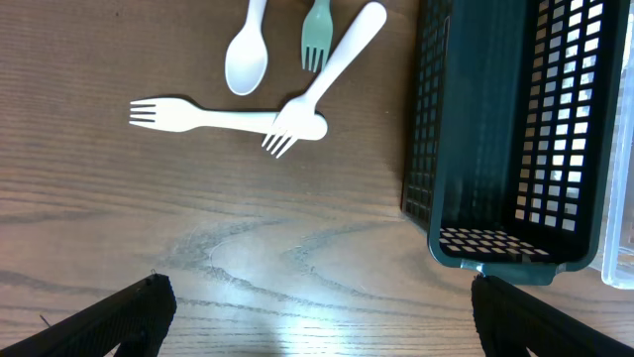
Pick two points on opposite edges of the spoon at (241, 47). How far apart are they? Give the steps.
True span ≈ 3.0 cm
Endpoints: (228, 47), (265, 47)
Span in the image = 265 − 228 = 37 px
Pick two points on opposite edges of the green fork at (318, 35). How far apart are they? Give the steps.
True span ≈ 2.5 cm
Endpoints: (302, 34), (331, 37)
Span in the image = √((331 − 302)² + (37 − 34)²) = 29 px
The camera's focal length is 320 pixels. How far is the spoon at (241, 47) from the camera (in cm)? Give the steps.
Depth = focal length × true span ÷ span in the image = 320 × 3.0 ÷ 37 = 25.9 cm
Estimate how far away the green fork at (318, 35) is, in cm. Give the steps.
Depth = focal length × true span ÷ span in the image = 320 × 2.5 ÷ 29 = 27.6 cm
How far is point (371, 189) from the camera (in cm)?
29.1
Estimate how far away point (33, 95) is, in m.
0.25
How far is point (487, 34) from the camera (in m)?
0.29
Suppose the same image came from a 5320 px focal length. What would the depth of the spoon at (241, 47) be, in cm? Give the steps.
Depth = focal length × true span ÷ span in the image = 5320 × 3.0 ÷ 37 = 431.4 cm
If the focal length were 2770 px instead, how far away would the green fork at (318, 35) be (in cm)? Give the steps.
Depth = focal length × true span ÷ span in the image = 2770 × 2.5 ÷ 29 = 238.8 cm
